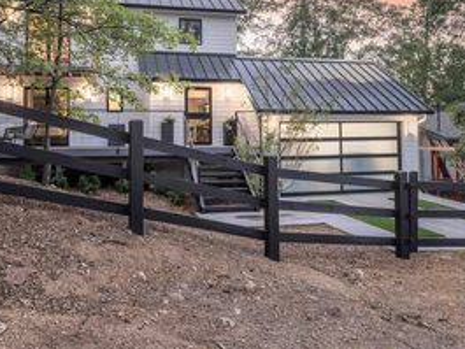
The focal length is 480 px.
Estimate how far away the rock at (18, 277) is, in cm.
376.8
